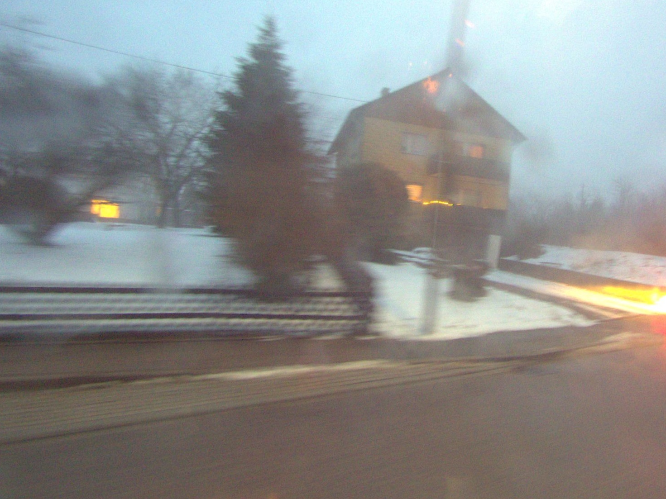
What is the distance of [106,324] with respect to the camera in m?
6.47

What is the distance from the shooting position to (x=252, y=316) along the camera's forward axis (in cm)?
707

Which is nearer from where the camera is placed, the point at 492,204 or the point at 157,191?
the point at 157,191

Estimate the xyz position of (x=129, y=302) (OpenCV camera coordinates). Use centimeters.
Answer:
(-285, 72, 653)

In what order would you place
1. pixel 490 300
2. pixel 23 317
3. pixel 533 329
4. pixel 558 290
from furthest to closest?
1. pixel 558 290
2. pixel 490 300
3. pixel 533 329
4. pixel 23 317

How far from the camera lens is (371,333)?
24.0ft

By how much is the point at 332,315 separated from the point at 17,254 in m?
6.63

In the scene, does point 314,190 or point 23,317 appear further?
point 314,190

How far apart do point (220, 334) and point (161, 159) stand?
197 inches

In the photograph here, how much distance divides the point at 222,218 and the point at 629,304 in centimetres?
1152

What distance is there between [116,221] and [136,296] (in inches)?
601

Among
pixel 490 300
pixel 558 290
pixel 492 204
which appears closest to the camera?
pixel 490 300

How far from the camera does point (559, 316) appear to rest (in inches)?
373

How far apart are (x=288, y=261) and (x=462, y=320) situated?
11.7ft

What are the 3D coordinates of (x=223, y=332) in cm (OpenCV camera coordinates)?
(-164, 121, 685)

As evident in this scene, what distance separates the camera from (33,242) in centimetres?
1065

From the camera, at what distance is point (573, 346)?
696cm

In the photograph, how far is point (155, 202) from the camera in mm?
11851

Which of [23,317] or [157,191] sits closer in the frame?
[23,317]

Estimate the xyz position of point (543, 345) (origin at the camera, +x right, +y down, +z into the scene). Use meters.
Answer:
(3.38, 1.49, 6.89)

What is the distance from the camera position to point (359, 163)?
14.2 metres

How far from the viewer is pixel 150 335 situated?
656 cm

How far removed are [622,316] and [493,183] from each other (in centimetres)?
1803
